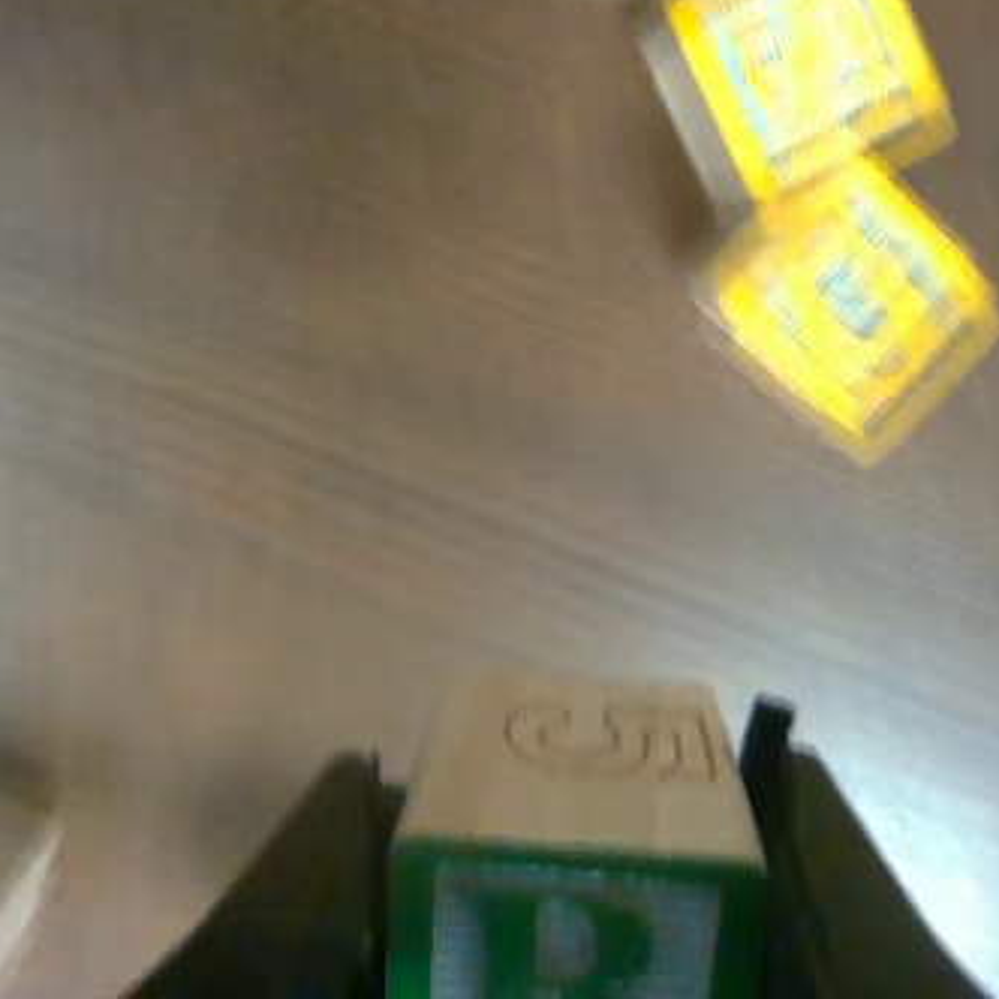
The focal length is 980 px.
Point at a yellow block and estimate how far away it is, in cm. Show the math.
Position in the image: (850, 296)
Edges: (776, 380), (935, 221)
Size in pixels = √((935 - 776)² + (380 - 221)²) = 225 px
Real size ≈ 2.9 cm
Distance = focal length × real size / size in pixels = 980 × 2.9 / 225 = 12.6 cm
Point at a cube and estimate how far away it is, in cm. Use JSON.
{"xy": [576, 844], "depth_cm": 7.3}
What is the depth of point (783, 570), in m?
0.167
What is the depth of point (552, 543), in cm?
16.6
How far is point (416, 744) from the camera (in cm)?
17.4
